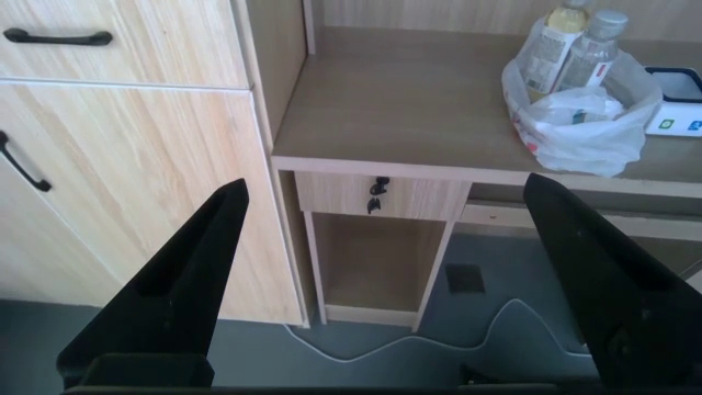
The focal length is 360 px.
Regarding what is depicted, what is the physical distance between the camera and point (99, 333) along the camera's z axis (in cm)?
7.2

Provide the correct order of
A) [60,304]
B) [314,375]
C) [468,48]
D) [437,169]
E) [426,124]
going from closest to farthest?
[437,169], [426,124], [468,48], [314,375], [60,304]

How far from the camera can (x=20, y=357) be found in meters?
0.996

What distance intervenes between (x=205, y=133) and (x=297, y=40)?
0.908 feet

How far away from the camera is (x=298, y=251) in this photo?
79.7 cm

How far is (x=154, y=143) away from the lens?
543 millimetres

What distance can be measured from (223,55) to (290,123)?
183mm

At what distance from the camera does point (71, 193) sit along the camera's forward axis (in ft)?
2.092

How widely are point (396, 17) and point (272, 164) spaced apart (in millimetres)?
488

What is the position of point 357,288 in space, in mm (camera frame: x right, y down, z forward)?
(18, 232, 1023)

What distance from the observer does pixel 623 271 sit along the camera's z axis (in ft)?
0.272

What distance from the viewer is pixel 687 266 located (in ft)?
2.432

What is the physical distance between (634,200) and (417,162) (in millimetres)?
393

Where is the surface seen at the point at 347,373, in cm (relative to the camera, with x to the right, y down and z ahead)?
(-0.9, 46.1, 99.0)

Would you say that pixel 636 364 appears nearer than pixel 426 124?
Yes

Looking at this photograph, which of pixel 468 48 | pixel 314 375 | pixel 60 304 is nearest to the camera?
pixel 468 48

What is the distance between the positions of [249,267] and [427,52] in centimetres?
60.5

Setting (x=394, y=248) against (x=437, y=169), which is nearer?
(x=437, y=169)

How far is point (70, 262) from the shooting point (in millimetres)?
822

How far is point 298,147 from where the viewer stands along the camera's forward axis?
0.567m

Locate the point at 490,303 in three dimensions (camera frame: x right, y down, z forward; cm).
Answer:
(43.6, 29.9, 111.1)

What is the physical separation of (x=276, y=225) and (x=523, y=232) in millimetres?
939

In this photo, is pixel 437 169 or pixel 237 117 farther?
pixel 437 169
